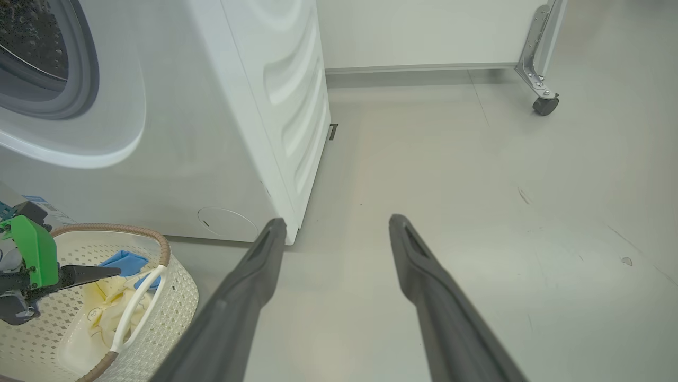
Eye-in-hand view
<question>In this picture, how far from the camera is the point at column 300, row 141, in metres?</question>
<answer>Approximately 0.499 metres.</answer>
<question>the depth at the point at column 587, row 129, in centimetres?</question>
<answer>Approximately 66.6 centimetres.</answer>
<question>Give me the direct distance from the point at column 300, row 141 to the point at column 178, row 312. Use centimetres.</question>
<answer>Approximately 34.5 centimetres.</answer>
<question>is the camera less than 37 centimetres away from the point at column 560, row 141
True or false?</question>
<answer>False.</answer>
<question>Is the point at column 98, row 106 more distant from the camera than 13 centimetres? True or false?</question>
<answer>True.</answer>
